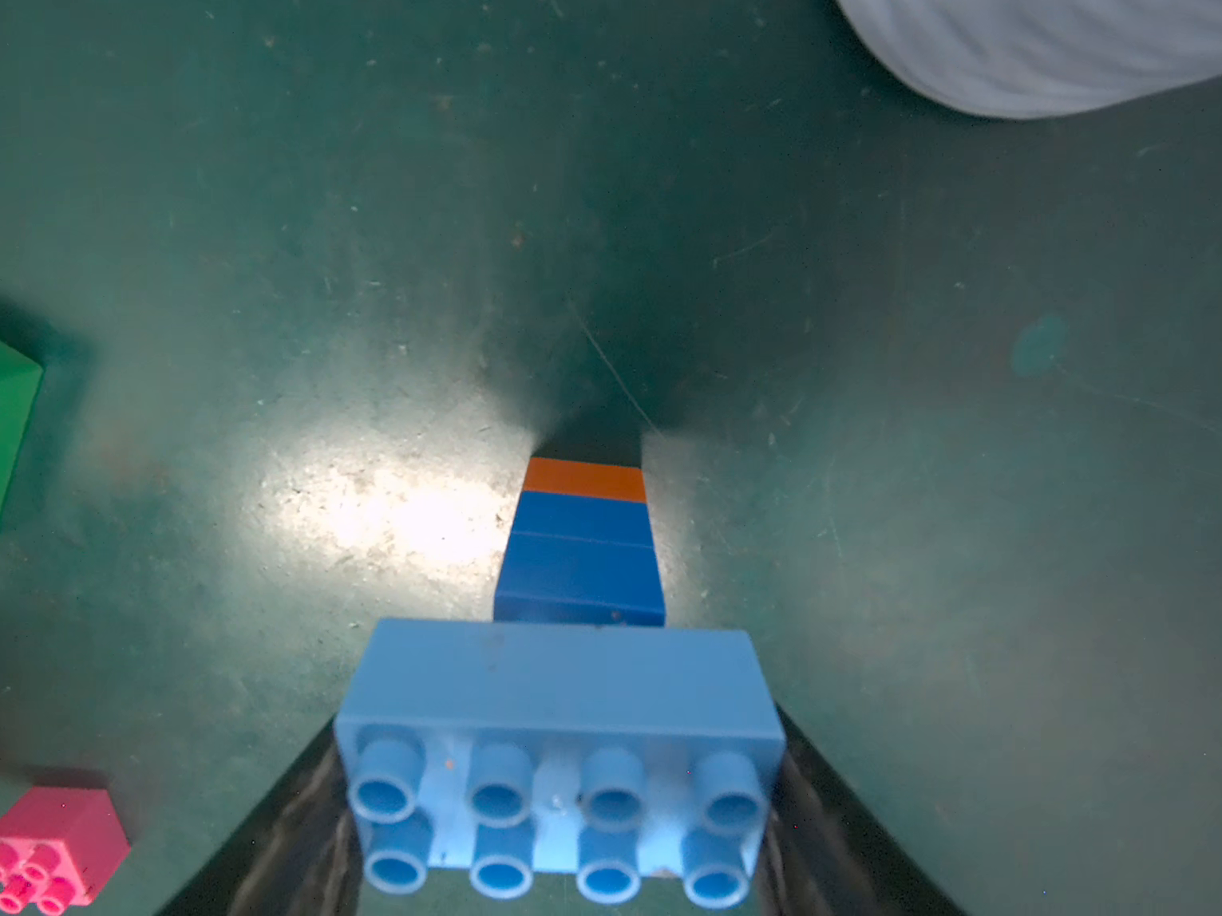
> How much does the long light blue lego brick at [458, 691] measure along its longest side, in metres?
close to 0.063 metres
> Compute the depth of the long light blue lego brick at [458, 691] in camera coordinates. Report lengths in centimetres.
Somewhere near 8.1 centimetres.
